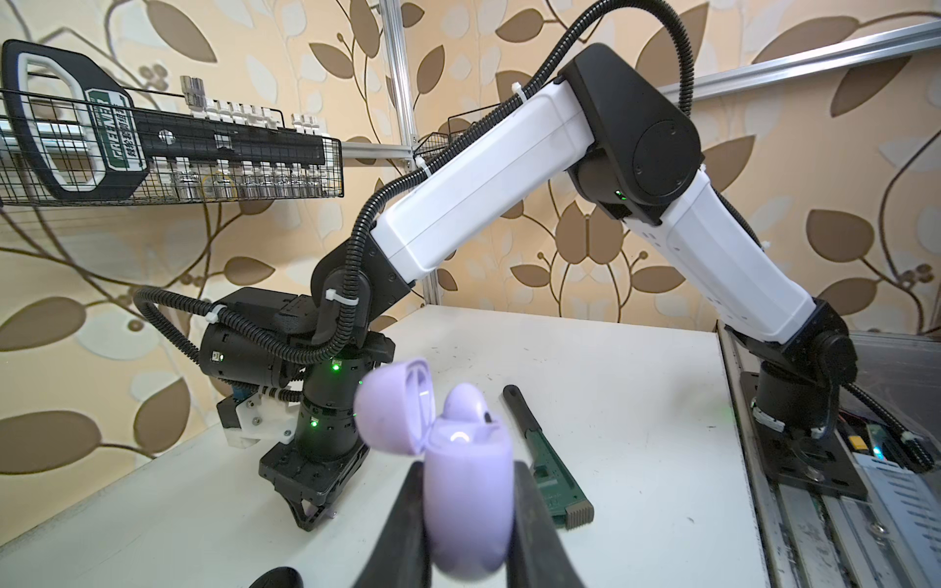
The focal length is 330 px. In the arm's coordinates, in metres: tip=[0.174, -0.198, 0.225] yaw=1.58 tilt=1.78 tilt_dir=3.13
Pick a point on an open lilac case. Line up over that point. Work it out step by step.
Open lilac case: pixel (468, 488)
Going straight down, the gripper lands: below the image
Offset right in the image ~ 0.003 m
Offset up in the image ~ -0.025 m, ignoring height (the point only appears above the landing spot because of the viewpoint)
Image right, in the arm's axes = (cos(yaw), sin(yaw)) = (cos(1.58), sin(1.58)) = (-0.009, 1.000)
Image up, in the arm's axes = (-sin(yaw), cos(yaw)) = (-1.000, -0.009)
Move = offset right * image right + offset up * image up = 0.003 * (-0.009, 1.000) + (-0.025) * (-1.000, -0.009) = (0.025, 0.003) m
New position = tip + move = (0.174, -0.198) + (0.025, 0.003) = (0.199, -0.195) m
Length of the move = sqrt(0.025**2 + 0.003**2) = 0.025 m
Lined up already (within 0.02 m)? 0.025 >= 0.02, so no
